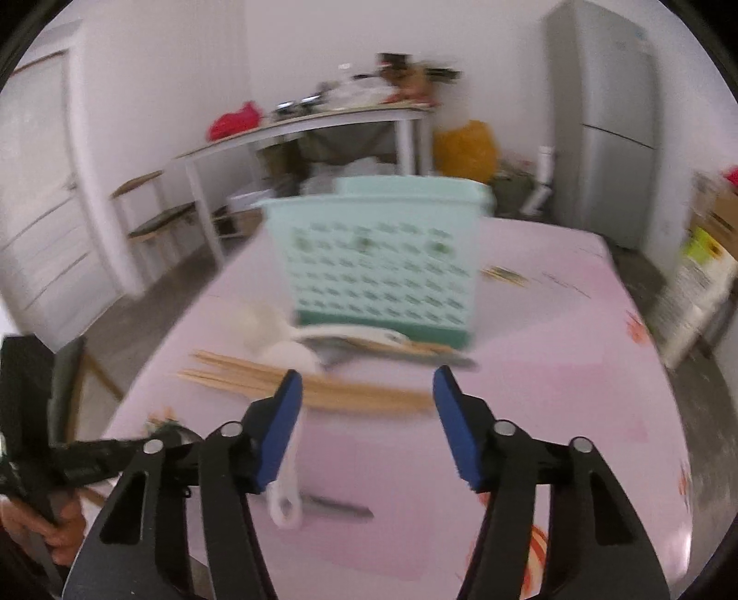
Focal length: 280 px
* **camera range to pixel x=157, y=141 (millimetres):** 1273
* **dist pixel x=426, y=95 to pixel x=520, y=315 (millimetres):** 1760
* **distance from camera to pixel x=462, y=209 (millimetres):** 179
